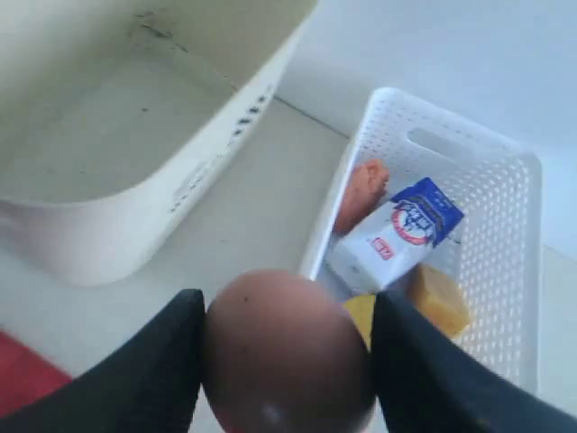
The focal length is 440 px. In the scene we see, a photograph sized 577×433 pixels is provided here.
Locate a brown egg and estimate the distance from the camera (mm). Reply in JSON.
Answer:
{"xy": [286, 361], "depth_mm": 92}

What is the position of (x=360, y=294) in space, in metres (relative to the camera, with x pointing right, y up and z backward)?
(0.056, -0.072, -0.337)

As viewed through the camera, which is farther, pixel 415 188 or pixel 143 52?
pixel 143 52

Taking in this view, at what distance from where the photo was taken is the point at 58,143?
0.345 meters

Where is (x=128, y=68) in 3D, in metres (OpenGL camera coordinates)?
(-0.140, 0.116, -0.396)

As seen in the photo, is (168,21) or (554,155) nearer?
(554,155)

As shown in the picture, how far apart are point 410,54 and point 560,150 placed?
13.3cm

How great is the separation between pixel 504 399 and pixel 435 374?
0.011m

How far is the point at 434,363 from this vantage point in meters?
0.081

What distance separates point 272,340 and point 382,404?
35 millimetres

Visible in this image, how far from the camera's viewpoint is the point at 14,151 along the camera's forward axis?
0.332 m

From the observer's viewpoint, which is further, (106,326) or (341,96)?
(341,96)

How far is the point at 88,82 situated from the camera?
378mm

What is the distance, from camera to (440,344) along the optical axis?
0.295 ft

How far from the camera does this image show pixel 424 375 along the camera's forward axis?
0.267 feet

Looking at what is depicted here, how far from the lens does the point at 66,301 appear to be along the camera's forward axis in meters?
0.295

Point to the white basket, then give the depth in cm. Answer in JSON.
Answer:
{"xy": [505, 270], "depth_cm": 32.1}

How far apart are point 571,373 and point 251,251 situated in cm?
27.6

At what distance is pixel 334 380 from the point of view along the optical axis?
93mm

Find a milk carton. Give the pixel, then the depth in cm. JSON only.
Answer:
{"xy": [398, 235], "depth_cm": 32.7}
